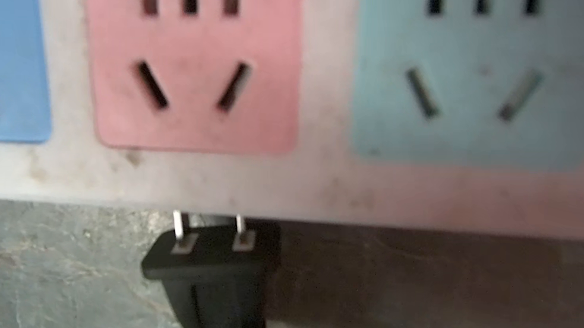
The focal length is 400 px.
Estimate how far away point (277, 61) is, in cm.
6.4
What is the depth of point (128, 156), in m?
0.071
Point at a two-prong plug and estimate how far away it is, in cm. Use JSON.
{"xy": [210, 276], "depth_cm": 8.1}
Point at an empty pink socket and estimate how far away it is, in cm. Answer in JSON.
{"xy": [196, 31], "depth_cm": 6.4}
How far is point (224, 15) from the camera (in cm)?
6.3
